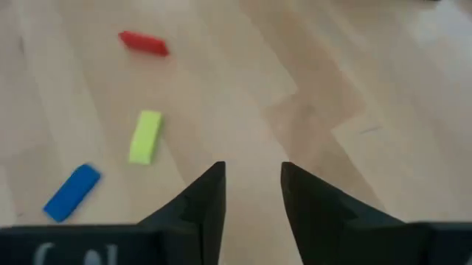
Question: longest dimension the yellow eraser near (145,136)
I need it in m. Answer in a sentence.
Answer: I'd guess 0.050 m.

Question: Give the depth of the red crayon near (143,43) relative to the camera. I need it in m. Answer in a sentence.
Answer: I'd estimate 0.246 m.

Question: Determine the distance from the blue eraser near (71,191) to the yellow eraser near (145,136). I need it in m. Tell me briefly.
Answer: Approximately 0.078 m.

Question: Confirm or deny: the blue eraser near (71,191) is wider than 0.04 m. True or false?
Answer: False.

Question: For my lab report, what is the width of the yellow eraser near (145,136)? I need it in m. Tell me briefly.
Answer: 0.023 m, roughly.

